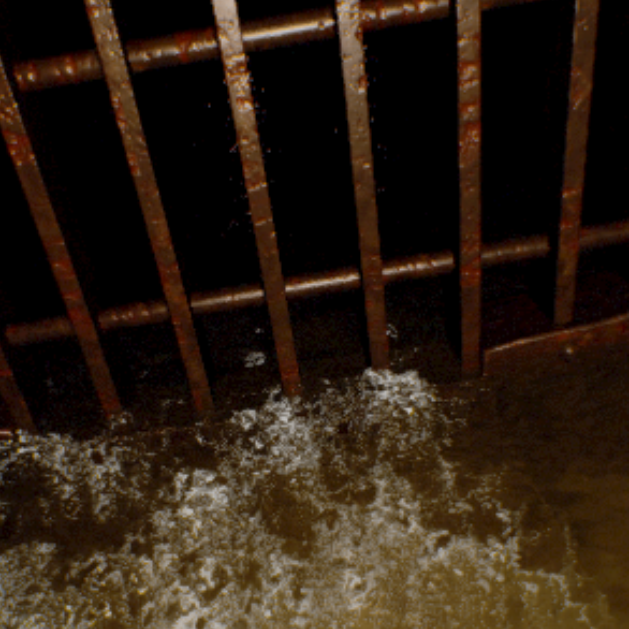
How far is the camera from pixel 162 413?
236 centimetres

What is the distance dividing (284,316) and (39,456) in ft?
3.14

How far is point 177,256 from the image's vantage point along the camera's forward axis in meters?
2.07

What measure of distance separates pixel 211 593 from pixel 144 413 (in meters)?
0.77

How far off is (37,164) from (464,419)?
155 centimetres

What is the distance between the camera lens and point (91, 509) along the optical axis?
7.18 ft

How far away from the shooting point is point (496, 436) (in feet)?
7.44

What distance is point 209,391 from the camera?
225cm

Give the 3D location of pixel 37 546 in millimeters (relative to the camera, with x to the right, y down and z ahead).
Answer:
(-880, 739, 2065)

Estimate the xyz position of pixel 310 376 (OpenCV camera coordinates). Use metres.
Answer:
(-0.02, 0.23, 2.44)

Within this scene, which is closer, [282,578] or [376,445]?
[282,578]

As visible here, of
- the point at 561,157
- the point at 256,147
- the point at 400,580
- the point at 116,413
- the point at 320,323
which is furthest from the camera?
the point at 320,323

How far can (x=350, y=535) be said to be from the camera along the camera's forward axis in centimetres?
194

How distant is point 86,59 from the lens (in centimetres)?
187

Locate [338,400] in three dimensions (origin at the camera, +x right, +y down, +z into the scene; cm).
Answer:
(7, 30, 229)

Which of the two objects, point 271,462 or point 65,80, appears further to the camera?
point 271,462

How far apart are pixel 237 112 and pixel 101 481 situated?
1304mm

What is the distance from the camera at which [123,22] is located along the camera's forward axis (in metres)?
1.89

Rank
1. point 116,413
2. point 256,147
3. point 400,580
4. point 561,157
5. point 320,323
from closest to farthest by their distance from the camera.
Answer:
1. point 400,580
2. point 256,147
3. point 561,157
4. point 116,413
5. point 320,323

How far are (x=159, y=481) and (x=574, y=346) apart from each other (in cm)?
144

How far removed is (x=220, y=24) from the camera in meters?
1.80

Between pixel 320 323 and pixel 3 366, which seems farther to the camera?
pixel 320 323

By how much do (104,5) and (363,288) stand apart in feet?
3.34
